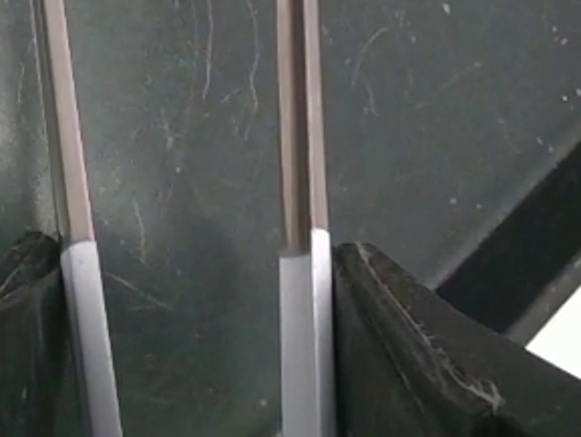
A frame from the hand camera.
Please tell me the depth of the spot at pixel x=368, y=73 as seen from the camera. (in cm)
21.2 cm
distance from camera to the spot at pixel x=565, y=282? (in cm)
21.1 cm
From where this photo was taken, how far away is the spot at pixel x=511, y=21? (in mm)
229 mm
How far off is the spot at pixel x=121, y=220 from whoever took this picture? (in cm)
18.8 cm
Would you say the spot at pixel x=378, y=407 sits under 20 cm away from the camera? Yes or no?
yes
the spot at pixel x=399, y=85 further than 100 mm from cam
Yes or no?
yes
